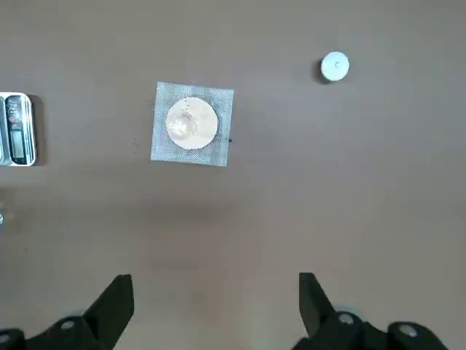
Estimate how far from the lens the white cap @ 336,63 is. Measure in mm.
523 millimetres

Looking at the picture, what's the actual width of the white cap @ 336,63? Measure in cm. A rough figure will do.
5 centimetres

